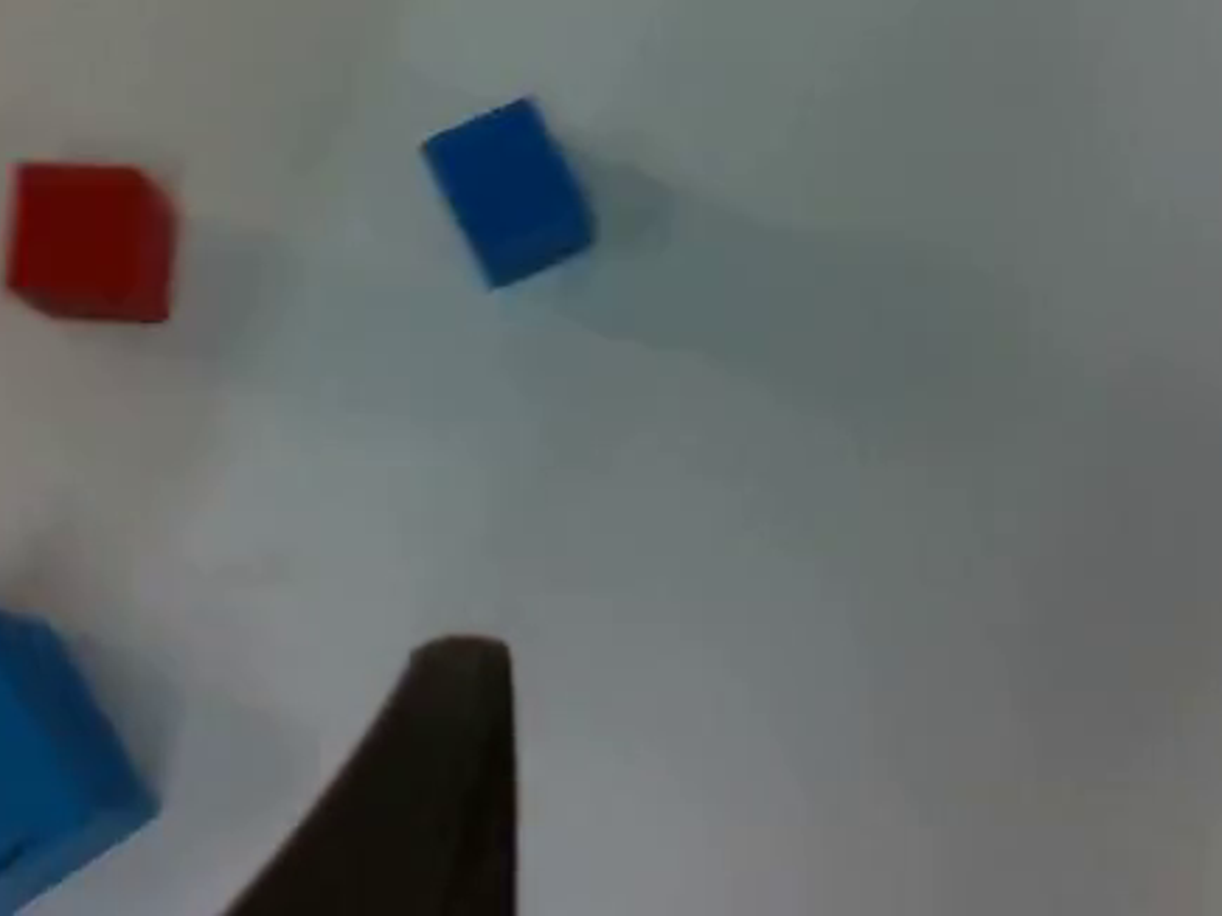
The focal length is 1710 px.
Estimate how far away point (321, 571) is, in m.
0.380
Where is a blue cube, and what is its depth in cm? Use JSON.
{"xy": [507, 178], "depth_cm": 38.1}
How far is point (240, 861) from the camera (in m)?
0.362
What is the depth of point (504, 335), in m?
0.397
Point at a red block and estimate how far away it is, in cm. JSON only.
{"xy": [94, 229], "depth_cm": 37.8}
